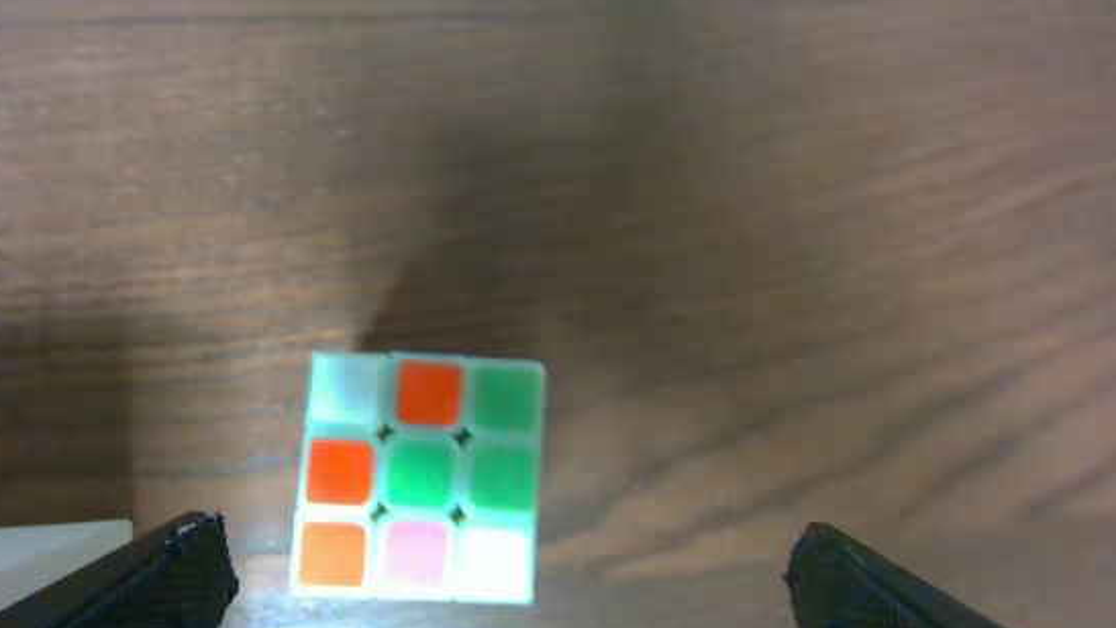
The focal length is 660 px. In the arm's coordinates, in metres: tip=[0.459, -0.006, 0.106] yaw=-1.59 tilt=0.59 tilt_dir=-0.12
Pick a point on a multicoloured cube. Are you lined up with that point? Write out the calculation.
Multicoloured cube: pixel (423, 423)
Spot straight below the gripper: (483, 521)
Gap right in the picture ≈ -0.014 m
Gap up in the picture ≈ 0.023 m
Picture right, in the arm's axes = (cos(yaw), sin(yaw)) = (cos(-1.59), sin(-1.59)) = (-0.019, -1.000)
Picture up, in the arm's axes = (-sin(yaw), cos(yaw)) = (1.000, -0.019)
Move = gap right · picture right + gap up · picture up = -0.014 · (-0.019, -1.000) + 0.023 · (1.000, -0.019) = (0.023, 0.014) m
New position = tip + move = (0.459, -0.006) + (0.023, 0.014) = (0.482, 0.008) m
Length of the move = √(0.023² + 0.014²) = 0.027 m
Lined up (within 0.02 m)? 0.027 ≥ 0.02, so no
